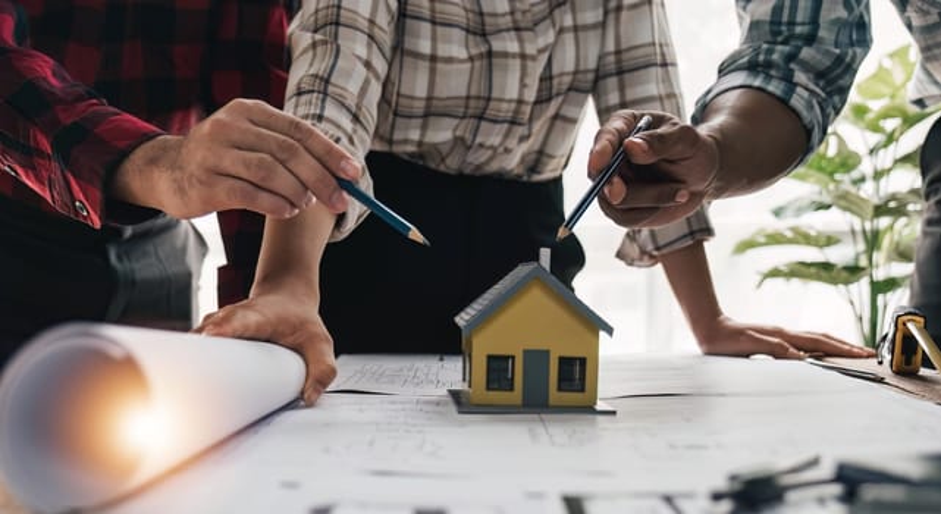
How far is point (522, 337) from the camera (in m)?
0.64
